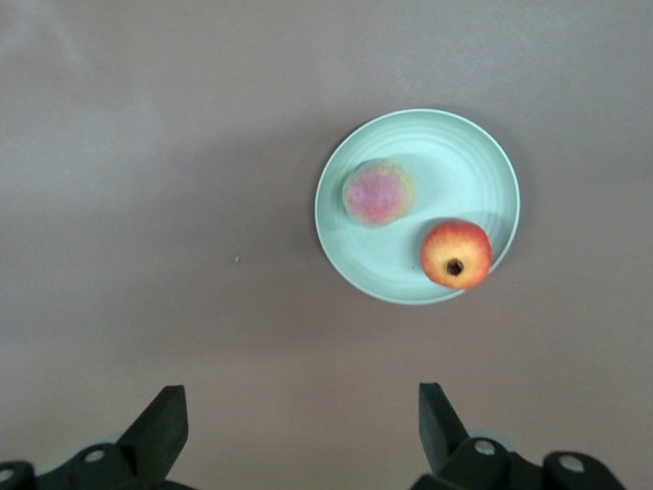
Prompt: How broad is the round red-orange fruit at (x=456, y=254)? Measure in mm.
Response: 72 mm.

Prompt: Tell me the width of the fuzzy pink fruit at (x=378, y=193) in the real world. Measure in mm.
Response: 75 mm.

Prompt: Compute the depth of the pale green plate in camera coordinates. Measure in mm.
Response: 440 mm.

